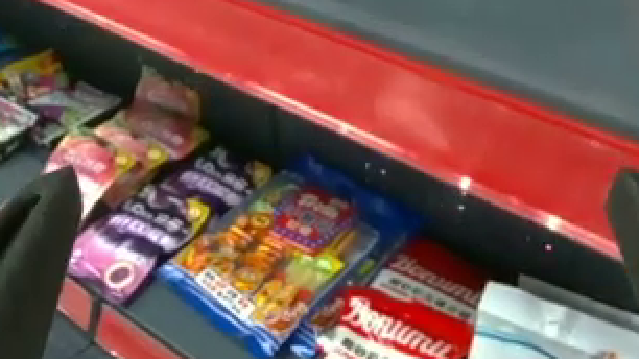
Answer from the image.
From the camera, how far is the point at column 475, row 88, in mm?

I'd estimate 280 mm.

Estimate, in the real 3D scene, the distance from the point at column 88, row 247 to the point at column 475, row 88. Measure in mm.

~580 mm

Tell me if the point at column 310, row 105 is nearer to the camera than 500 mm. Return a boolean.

true

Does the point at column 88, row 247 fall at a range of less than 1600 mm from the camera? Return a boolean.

true

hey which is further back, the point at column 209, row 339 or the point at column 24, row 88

The point at column 24, row 88 lies farther out.

